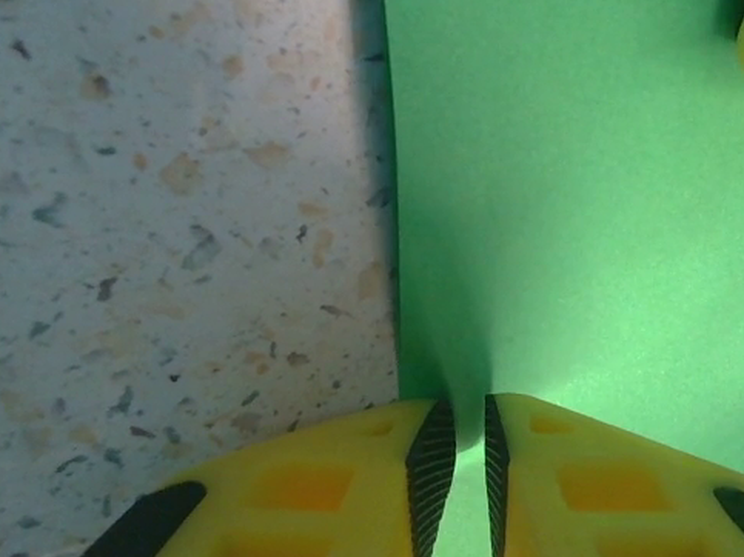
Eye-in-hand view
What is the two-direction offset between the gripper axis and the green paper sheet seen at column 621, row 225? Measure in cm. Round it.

You'd move 3 cm to the right and 3 cm up.

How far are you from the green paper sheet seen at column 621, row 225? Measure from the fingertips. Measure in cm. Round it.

4 cm away.

